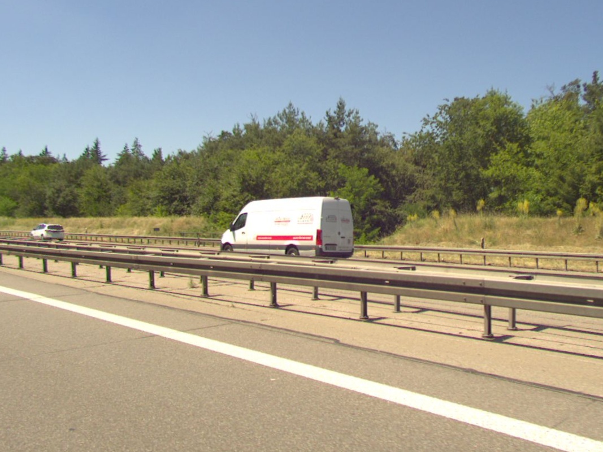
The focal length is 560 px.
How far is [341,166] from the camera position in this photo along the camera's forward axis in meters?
62.2

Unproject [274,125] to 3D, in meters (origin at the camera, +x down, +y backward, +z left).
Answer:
(-13.38, -77.38, 3.48)

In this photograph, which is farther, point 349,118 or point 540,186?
point 349,118

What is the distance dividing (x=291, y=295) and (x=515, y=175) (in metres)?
34.7

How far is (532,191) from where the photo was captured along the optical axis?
139ft

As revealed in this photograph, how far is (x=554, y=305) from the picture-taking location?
5.91 m

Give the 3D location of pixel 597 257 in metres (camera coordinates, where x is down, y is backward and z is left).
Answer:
(1.41, -25.26, -13.76)

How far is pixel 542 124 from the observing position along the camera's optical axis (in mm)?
46160

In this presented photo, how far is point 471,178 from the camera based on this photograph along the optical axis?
150 ft

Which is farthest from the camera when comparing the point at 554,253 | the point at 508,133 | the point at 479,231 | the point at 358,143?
the point at 358,143

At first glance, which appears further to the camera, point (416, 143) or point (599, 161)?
point (416, 143)

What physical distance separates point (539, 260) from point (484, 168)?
2511cm

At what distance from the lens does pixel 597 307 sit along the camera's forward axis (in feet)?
18.3

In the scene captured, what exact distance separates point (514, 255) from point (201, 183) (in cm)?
5015

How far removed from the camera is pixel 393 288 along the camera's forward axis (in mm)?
7430

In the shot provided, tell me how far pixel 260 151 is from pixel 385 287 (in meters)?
69.9

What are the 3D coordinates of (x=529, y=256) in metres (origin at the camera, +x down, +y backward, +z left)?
(1.34, -24.94, -10.38)

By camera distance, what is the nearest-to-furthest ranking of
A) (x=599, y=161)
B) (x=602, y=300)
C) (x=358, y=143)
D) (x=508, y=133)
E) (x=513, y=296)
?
(x=602, y=300)
(x=513, y=296)
(x=599, y=161)
(x=508, y=133)
(x=358, y=143)

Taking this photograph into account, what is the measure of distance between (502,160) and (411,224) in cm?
2673

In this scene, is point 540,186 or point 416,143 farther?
point 416,143

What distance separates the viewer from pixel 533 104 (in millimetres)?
48532

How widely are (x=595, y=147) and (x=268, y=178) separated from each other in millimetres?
30021

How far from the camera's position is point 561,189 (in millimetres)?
40331
